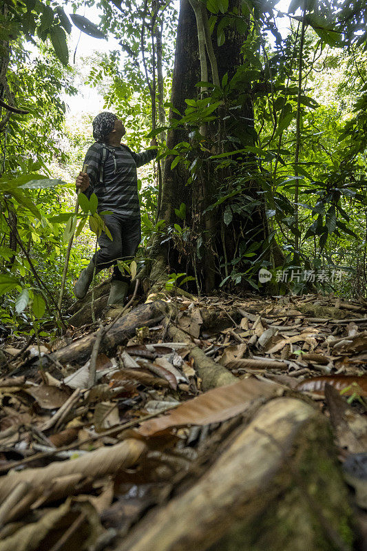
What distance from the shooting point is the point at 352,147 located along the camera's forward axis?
2.94m

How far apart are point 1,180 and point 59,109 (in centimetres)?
530

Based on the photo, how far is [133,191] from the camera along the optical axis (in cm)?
349

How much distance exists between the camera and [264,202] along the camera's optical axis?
2953 millimetres

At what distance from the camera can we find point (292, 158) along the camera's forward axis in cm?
444

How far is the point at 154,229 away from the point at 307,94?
469 centimetres

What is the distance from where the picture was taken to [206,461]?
53 cm

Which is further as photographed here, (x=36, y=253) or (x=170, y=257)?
(x=36, y=253)

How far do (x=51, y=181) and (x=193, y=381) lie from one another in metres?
0.82

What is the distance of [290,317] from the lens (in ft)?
5.76

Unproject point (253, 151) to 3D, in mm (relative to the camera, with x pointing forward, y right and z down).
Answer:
(2453, 533, -938)

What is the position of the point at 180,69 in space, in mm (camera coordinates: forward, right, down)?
(3730, -32, -2381)

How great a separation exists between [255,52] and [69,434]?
3375mm

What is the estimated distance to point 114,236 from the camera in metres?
3.26

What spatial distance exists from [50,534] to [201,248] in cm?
264

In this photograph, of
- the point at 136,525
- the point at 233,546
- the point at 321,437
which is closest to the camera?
the point at 233,546

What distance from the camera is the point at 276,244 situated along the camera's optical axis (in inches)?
116

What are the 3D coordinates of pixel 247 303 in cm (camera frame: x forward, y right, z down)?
(227, 45, 20)

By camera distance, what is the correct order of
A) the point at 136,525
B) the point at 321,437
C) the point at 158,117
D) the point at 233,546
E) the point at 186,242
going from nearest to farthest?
the point at 233,546 → the point at 136,525 → the point at 321,437 → the point at 186,242 → the point at 158,117

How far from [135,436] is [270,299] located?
2.28 metres

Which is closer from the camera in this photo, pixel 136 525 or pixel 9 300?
pixel 136 525

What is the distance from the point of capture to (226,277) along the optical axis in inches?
113

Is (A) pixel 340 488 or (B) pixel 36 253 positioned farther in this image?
(B) pixel 36 253
